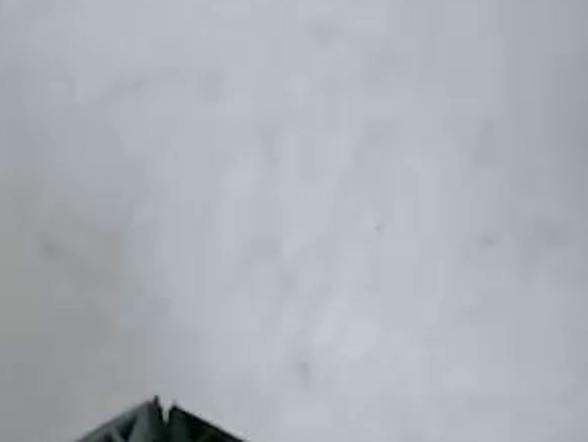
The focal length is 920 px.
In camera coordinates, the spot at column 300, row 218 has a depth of 6.4 in.
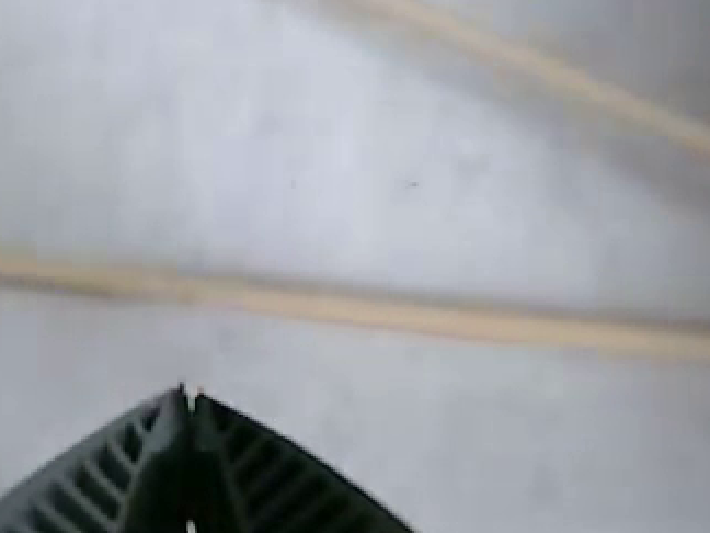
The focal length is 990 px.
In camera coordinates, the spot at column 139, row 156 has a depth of 6.4 in.
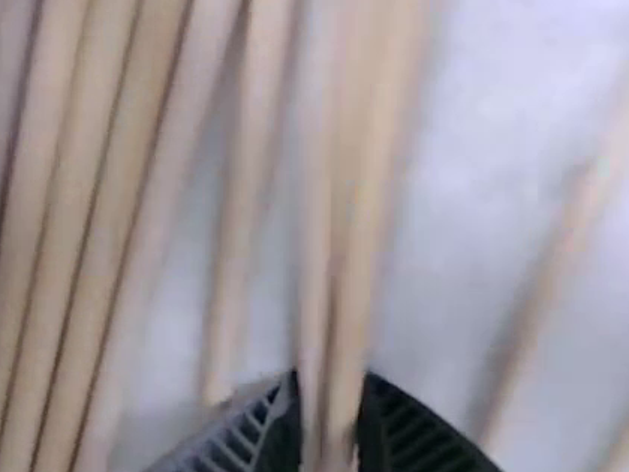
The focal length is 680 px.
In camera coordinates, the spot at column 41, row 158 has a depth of 5.1 in.
